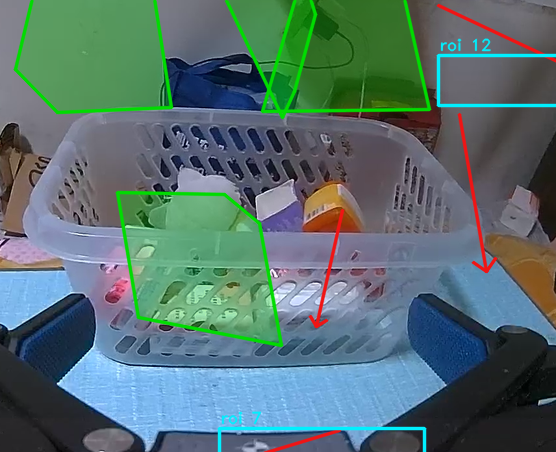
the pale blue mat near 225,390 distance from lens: 0.316 m
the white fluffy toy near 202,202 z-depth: 0.386 m
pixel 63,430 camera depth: 0.062 m
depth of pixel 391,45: 1.001 m
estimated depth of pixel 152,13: 0.870 m
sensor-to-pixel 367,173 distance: 0.430 m
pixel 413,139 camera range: 0.396 m
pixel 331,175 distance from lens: 0.433 m
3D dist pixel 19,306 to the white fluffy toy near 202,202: 0.174 m
